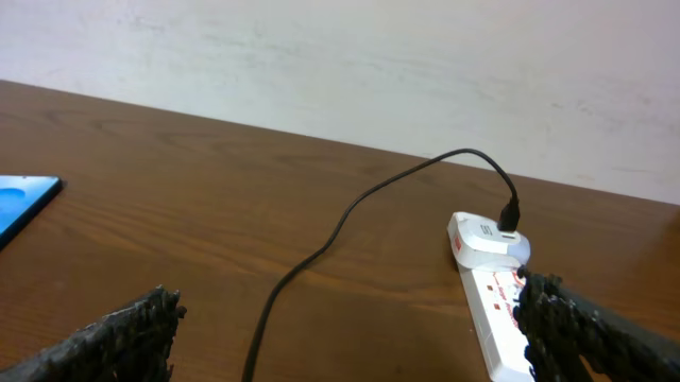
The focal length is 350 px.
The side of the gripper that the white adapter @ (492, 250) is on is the right.
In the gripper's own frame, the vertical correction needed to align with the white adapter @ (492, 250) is 114 mm down.
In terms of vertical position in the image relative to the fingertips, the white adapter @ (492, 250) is further up.
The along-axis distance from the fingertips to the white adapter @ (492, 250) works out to 197 mm.
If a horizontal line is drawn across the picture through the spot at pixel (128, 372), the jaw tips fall above it.
